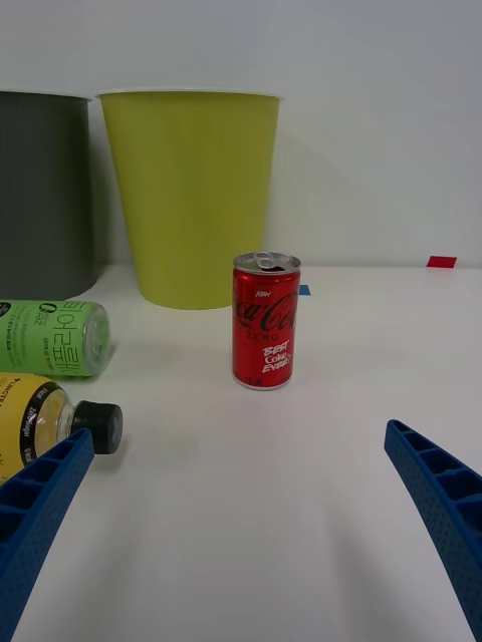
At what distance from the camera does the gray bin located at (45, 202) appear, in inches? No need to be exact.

17 inches

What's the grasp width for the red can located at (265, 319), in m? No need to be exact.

0.05 meters

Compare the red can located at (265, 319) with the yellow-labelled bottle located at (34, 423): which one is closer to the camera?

the yellow-labelled bottle

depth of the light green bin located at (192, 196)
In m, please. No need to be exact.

0.41 meters

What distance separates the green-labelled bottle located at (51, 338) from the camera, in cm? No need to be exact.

31 centimeters

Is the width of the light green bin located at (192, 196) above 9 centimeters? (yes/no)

yes

